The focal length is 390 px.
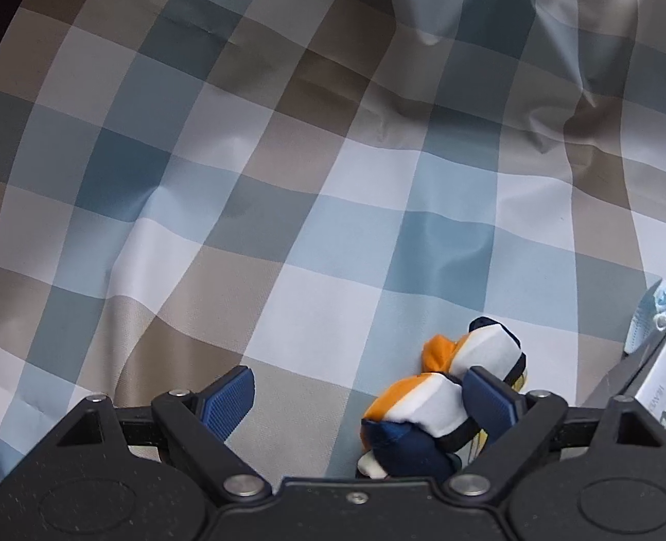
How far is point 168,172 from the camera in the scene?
0.281 m

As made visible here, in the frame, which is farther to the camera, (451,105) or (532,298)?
(451,105)

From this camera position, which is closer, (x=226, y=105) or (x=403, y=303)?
(x=403, y=303)

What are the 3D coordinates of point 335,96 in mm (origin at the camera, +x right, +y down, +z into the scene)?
(0, -149, 304)

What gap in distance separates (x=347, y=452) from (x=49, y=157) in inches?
11.37

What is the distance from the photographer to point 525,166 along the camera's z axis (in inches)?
10.93

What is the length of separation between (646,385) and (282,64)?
1.076 feet

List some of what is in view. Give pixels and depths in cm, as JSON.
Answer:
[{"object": "chequered cloth", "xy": [304, 234], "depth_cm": 25.5}]

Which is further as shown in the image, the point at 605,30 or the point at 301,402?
the point at 605,30

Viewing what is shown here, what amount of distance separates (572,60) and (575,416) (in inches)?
12.64

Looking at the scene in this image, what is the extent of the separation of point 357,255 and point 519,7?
251 mm

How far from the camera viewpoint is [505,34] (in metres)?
0.254

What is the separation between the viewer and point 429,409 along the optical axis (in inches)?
5.27

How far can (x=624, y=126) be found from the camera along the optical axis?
10.71 inches

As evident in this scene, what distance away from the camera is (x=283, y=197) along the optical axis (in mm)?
274

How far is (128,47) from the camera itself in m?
0.228

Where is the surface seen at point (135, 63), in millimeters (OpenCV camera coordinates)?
(-155, -160, 237)

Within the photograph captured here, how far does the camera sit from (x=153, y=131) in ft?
0.874
